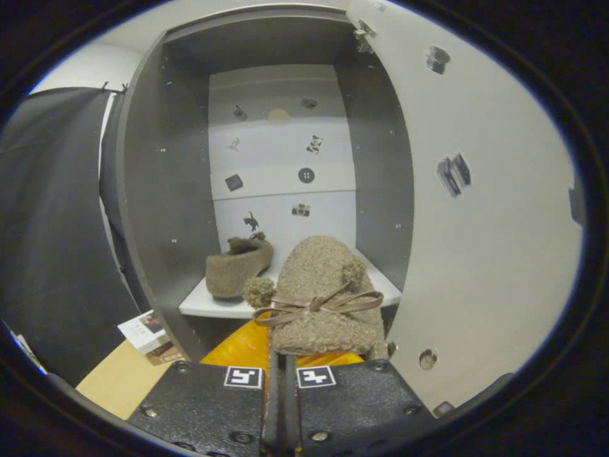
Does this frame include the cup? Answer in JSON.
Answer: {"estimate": false}
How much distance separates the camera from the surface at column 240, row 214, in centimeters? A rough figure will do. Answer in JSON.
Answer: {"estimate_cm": 50}
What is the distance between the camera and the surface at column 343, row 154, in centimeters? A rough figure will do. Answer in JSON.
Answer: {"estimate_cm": 47}
